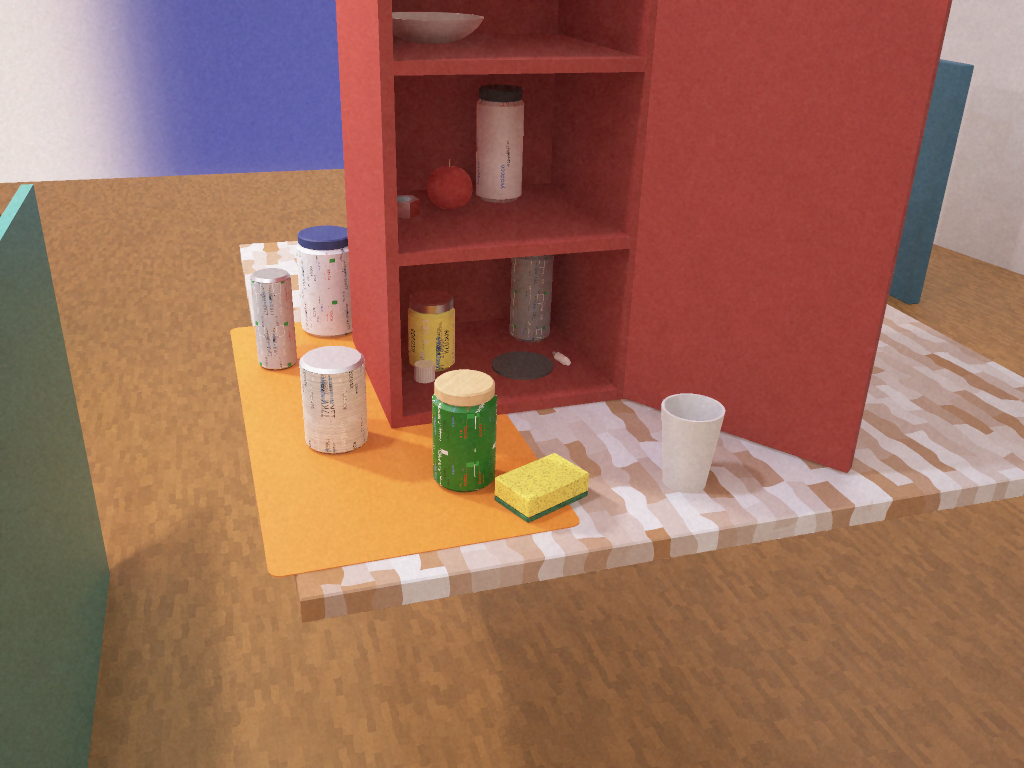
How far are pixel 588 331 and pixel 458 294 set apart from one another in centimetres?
22.5

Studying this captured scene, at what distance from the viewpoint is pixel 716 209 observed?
1066 mm

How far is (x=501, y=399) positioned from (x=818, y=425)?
1.275 ft

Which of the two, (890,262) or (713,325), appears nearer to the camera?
(890,262)

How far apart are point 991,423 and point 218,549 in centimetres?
161.7

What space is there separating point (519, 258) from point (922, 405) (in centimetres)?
58.3

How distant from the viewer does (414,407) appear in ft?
3.84

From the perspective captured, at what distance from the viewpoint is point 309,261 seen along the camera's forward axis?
1.34 meters

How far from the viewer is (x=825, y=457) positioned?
1.09 m

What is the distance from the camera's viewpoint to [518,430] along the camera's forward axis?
3.795ft

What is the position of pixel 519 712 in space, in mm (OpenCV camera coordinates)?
(14, 601, 1703)

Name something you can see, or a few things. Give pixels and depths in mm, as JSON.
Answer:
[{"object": "jar", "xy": [464, 430], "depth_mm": 981}, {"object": "cup", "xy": [689, 440], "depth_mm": 999}]

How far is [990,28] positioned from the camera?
4.03 meters

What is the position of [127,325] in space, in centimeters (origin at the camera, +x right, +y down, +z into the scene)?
(-136.1, -20.7, 329.3)

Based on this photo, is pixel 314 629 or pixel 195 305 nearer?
pixel 314 629

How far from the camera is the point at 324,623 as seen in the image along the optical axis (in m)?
1.91

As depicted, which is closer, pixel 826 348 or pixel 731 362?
pixel 826 348

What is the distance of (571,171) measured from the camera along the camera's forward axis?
51.13 inches
